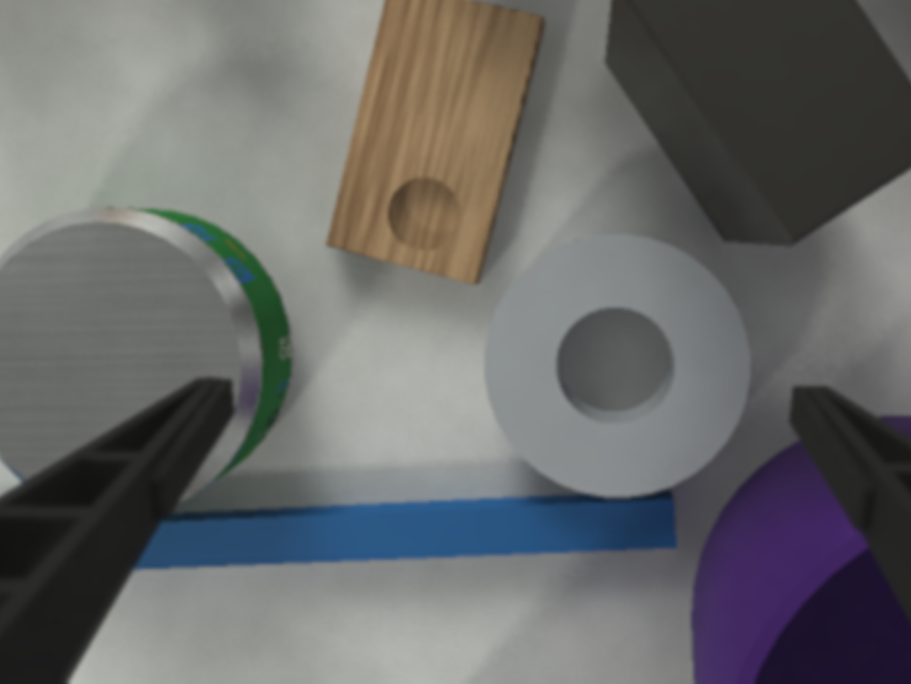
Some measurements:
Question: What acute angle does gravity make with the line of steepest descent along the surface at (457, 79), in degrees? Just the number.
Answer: 90

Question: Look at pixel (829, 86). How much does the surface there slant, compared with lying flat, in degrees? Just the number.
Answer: 0

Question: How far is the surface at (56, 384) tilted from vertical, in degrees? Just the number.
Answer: 90

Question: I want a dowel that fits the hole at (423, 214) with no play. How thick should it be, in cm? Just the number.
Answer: 2

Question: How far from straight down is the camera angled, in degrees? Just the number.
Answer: 11

